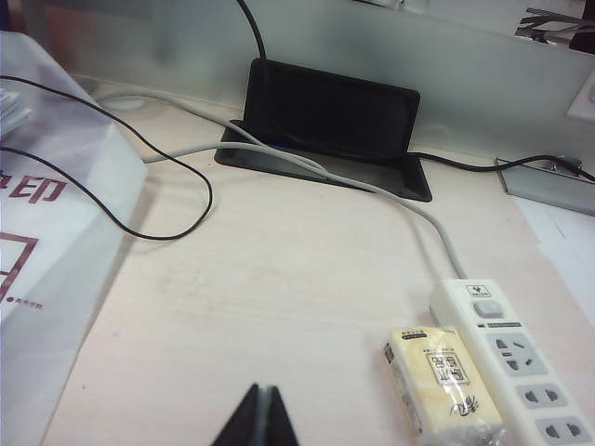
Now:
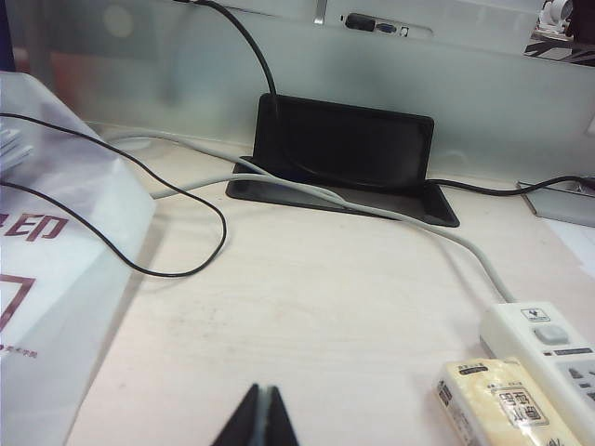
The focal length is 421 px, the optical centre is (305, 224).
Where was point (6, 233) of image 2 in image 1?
[10, 195]
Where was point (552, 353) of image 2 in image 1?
[485, 325]
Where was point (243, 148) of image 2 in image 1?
[233, 110]
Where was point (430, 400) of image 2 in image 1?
[377, 359]
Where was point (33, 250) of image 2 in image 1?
[36, 212]
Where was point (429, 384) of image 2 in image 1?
[378, 344]
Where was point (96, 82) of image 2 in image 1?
[90, 37]
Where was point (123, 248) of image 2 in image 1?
[116, 212]
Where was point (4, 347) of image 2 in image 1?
[13, 299]
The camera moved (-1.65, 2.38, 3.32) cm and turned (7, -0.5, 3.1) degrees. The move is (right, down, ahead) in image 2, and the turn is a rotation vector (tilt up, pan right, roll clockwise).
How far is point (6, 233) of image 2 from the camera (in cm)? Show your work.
Match in image 1: (10, 195)
Lens distortion: small
Corrected for the turn = (10, 195) rotated by (-7, 0.5, -3.1) degrees = (15, 262)
Shift in y = 262 − 233 = 29 px
Pixels from centre = 262 − 224 = 38 px
Depth = (focal length × move down − pixels from centre × move ahead) ÷ shift = (421 × 2.38 − 38 × 3.32) ÷ 29 = (1001.98 − 126.16) ÷ 29 = 875.82 ÷ 29 = 30.2 cm
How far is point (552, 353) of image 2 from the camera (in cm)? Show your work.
Match in image 1: (485, 325)
Lens distortion: small
Corrected for the turn = (485, 325) rotated by (-7, 0.5, -3.1) degrees = (503, 371)
Shift in x = 503 − 552 = -49 px
Pixels from centre = 503 − 305 = 198 px
Depth = (focal length × move right − pixels from centre × move ahead) ÷ shift = (421 × (-1.65) − 198 × 3.32) ÷ (-49) = (-694.65 − 657.36) ÷ (-49) = -1352.01 ÷ (-49) = 27.6 cm
